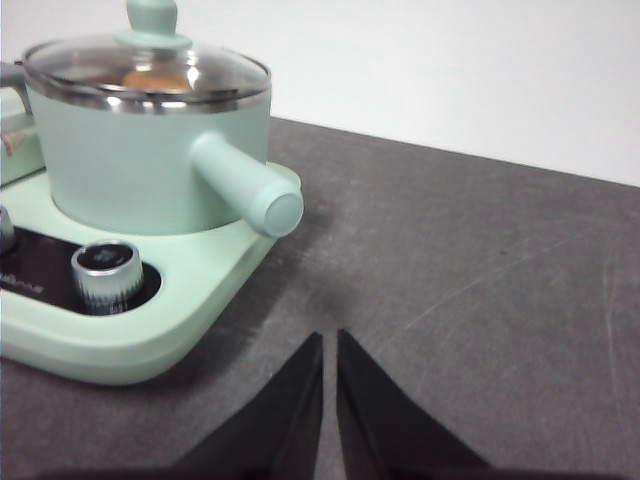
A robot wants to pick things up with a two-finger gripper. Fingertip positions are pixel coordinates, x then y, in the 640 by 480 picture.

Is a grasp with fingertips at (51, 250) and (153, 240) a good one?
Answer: No

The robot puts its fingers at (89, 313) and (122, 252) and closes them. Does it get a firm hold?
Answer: Yes

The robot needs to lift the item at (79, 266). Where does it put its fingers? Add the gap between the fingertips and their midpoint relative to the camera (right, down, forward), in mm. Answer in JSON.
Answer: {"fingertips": [[50, 288], [163, 271]], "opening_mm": 55, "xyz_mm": [-118, 22, 244]}

